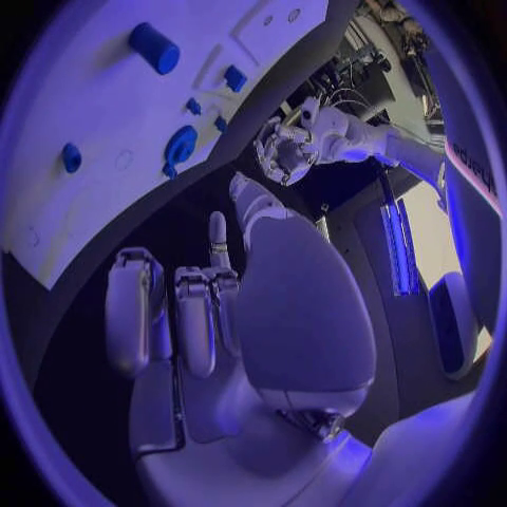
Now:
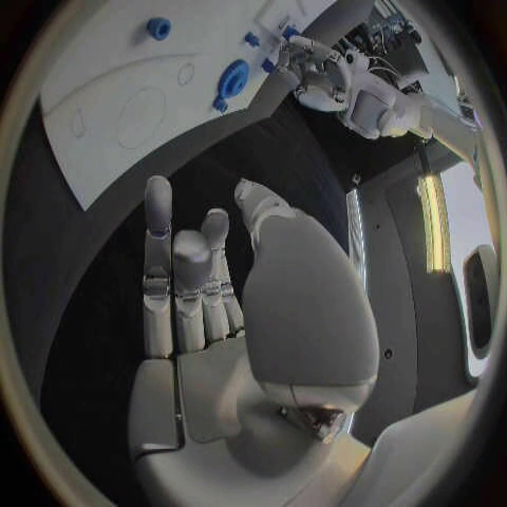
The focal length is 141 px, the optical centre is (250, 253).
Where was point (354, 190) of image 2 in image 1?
[323, 218]
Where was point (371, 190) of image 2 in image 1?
[339, 217]
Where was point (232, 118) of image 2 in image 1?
[189, 173]
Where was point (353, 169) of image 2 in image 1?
[320, 199]
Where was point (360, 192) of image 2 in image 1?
[329, 220]
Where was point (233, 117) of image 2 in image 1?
[190, 172]
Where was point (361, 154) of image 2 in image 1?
[328, 184]
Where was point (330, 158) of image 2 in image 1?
[298, 190]
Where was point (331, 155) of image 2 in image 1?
[299, 187]
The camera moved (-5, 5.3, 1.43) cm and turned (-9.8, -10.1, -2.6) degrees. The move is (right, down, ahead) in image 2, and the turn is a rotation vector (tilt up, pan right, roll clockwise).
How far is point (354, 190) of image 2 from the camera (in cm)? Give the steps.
Match in image 1: (323, 218)
Lens distortion: too large to triangulate
Depth by eye: about 186.2 cm
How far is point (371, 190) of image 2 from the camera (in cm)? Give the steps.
Match in image 1: (339, 217)
Lens distortion: too large to triangulate
Depth by eye: about 157.8 cm
